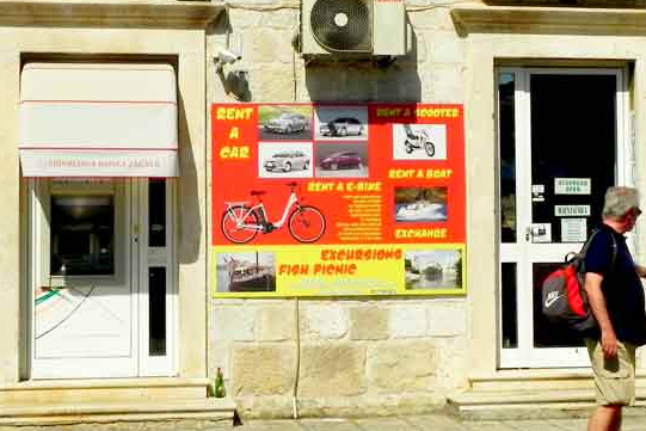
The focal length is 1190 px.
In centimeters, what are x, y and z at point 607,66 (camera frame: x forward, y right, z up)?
(1067, 256, 134)

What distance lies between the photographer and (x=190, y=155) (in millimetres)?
9943

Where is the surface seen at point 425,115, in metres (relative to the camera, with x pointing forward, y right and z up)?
(10.22, 0.88, 0.86)

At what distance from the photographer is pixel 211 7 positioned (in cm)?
984

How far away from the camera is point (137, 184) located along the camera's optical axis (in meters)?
10.1

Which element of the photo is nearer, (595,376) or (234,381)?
(595,376)

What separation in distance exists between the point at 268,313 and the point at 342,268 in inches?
28.9

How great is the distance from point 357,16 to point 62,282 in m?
3.31

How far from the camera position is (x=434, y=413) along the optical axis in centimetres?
1013

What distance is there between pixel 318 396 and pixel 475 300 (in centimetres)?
158

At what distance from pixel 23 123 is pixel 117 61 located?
0.99 metres

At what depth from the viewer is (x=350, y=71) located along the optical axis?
33.4ft

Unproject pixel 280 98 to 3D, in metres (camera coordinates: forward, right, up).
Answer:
(10.07, -0.36, 0.99)

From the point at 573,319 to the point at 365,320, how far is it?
9.43ft

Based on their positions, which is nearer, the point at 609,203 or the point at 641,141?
the point at 609,203

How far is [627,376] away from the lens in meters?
7.40

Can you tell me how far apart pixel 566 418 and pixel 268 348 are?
257cm

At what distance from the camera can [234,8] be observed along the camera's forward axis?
32.9ft

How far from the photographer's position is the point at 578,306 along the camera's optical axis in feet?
24.7

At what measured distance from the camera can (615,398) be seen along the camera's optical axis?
7385 mm
